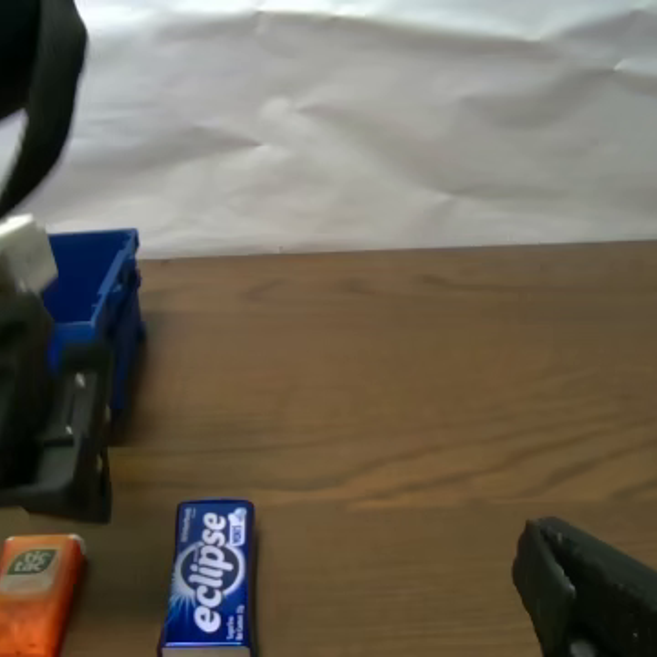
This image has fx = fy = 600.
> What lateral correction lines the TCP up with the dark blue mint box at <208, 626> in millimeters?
left 16
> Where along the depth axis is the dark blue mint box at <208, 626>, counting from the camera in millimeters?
242
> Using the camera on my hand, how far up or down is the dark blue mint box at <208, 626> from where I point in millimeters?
down 146
